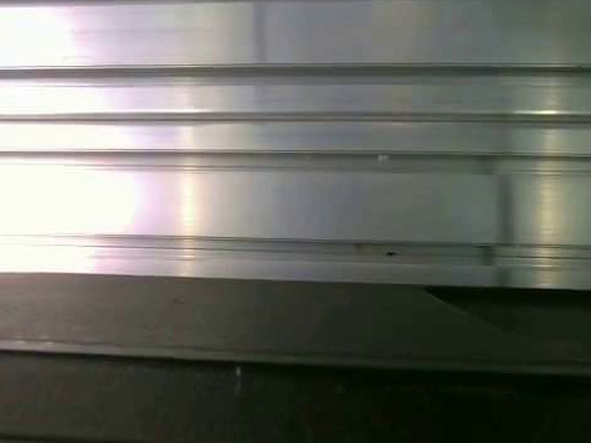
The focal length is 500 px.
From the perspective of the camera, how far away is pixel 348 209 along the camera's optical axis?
0.761 ft

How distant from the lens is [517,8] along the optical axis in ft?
0.70

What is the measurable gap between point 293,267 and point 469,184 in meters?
0.09

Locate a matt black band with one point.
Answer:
[333, 398]

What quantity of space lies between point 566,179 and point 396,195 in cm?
7.7

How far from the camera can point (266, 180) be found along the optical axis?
23.7 centimetres

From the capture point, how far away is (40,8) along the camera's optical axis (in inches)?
9.68

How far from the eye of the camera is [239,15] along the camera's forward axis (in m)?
0.23

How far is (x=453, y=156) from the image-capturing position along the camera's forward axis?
0.729 feet

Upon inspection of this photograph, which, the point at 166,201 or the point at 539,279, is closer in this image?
the point at 539,279

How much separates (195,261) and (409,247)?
0.10 metres

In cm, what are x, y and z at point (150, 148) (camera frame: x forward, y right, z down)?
(24.2, -6.9, -3.5)

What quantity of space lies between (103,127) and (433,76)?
15.7 centimetres

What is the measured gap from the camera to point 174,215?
0.24m

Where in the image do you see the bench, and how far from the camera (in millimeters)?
[333, 189], 233 millimeters

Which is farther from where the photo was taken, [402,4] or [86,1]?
[86,1]

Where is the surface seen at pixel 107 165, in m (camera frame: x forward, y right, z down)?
(0.249, -0.091, -0.027)

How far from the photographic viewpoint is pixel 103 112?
243mm
